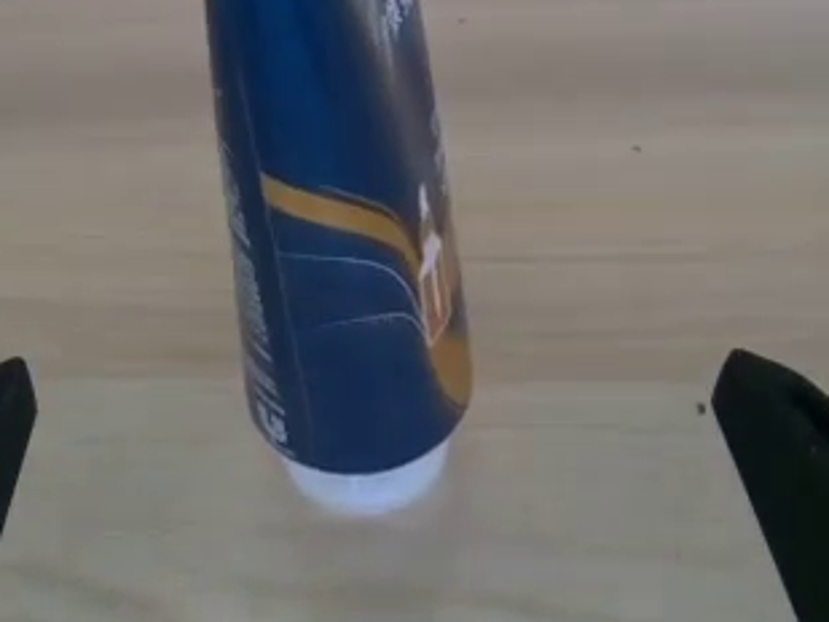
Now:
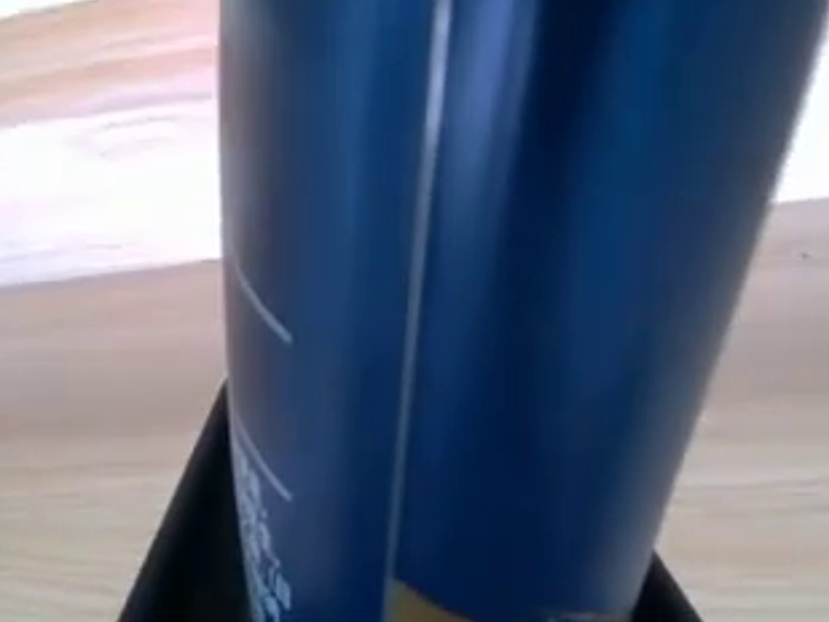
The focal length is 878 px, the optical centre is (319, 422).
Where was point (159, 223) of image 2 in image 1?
out of view
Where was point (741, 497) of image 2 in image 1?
[517, 167]
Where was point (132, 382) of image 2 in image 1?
out of view
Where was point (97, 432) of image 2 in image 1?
out of view
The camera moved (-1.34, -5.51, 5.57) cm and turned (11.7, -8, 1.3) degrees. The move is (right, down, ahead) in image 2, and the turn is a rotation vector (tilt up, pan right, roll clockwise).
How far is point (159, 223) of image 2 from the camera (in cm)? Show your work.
Match in image 1: out of view, so can't triangulate
Depth by eye ≈ 45.2 cm
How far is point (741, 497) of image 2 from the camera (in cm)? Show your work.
Match in image 1: (517, 167)
Lens distortion: small
Without the rotation = (517, 167) rotated by (-11.7, 8, -1.3) degrees = (637, 341)
Shift in y = 341 − 497 = -156 px
Pixels from centre = 341 − 422 = -81 px
Depth = (focal length × move down − pixels from centre × move ahead) / shift = (878 × (-5.51) − (-81) × 5.57) / (-156) = (-4837.78 − (-451.17)) / (-156) = -4386.61 / (-156) = 28.1 cm
